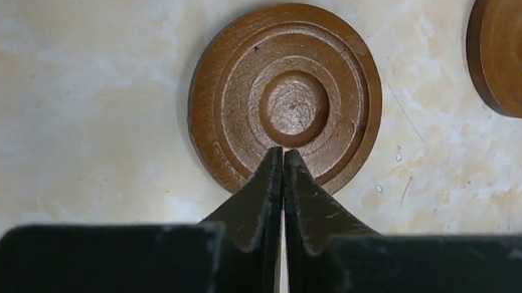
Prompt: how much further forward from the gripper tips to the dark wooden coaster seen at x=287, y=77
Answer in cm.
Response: 6.7

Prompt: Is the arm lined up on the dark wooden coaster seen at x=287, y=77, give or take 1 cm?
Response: no

